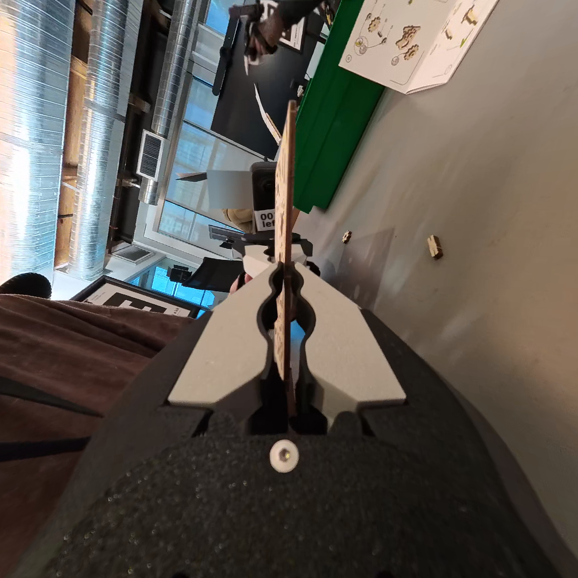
Question: The instruction sheet at <406, 40> is less than 40 centimetres from camera, true?
Answer: Yes.

Question: The bench at <500, 219> is less than 7 centimetres from camera, true?
Answer: No.

Question: Point <27, 364> is less than 21 centimetres from camera, true?
Answer: No.

Question: The wooden block at <434, 247> is less than 20 centimetres from camera, true?
Answer: Yes.

Question: The small gear at <346, 237> is less than 19 centimetres from camera, true?
Answer: No.

Question: Point <103, 270> is less than 800 centimetres from camera, true?
Answer: Yes.

